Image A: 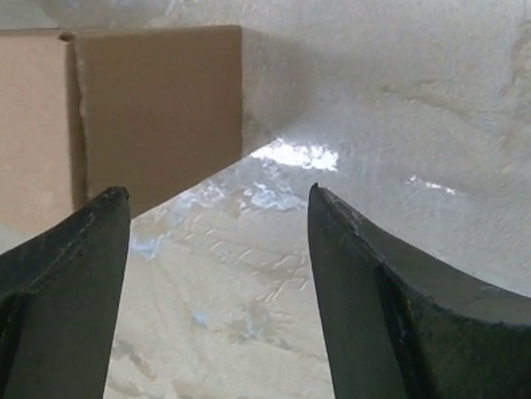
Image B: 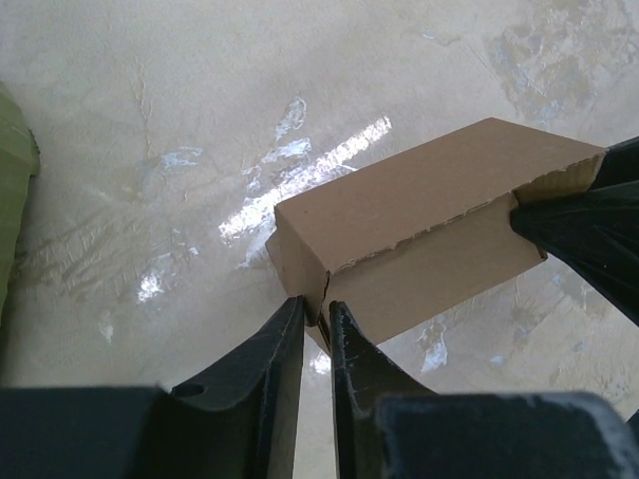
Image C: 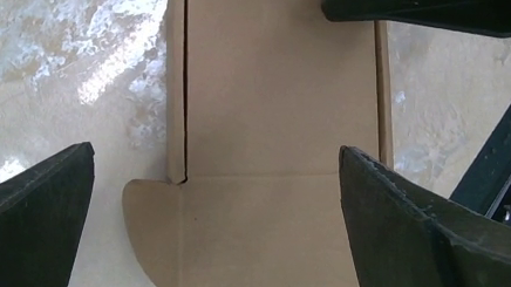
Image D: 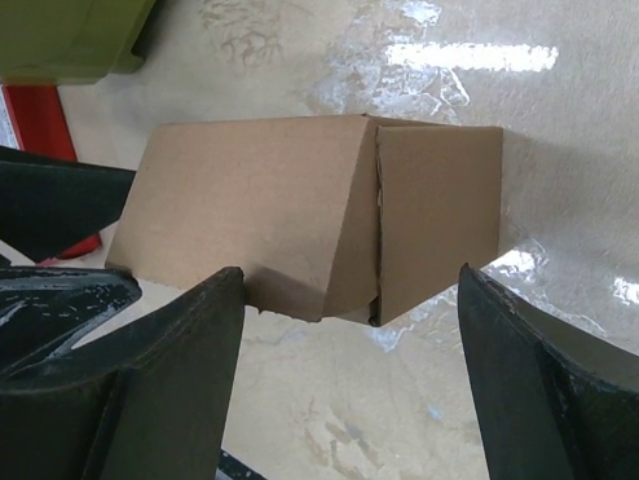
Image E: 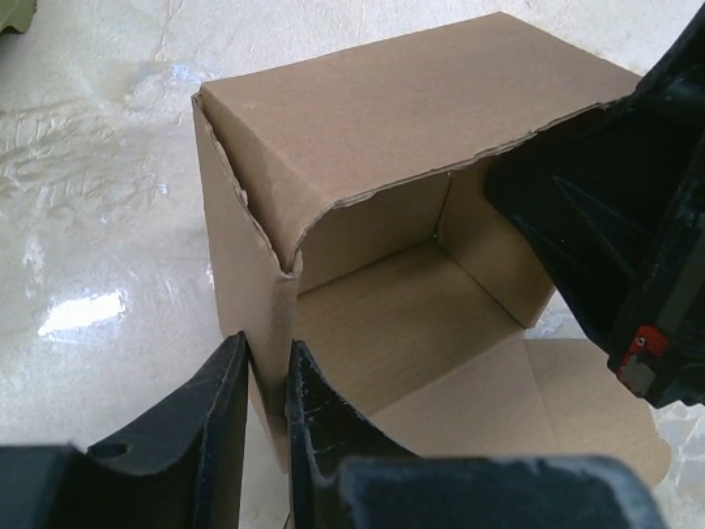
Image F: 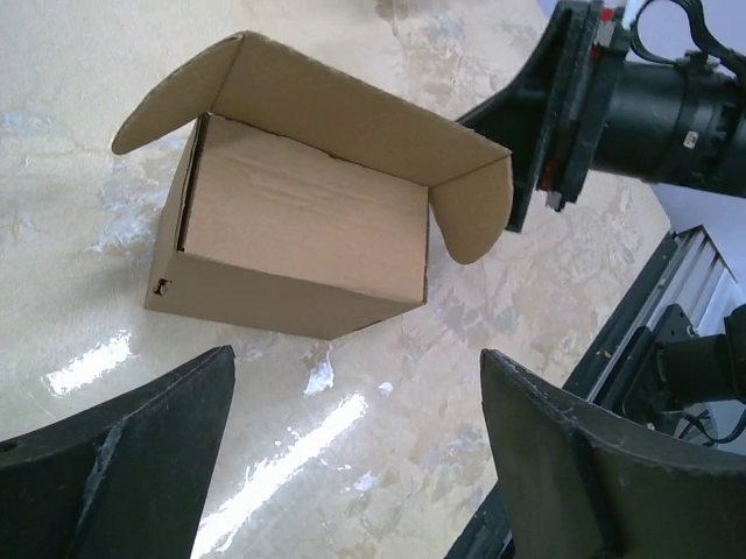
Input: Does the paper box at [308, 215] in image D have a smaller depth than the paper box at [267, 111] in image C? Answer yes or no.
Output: yes
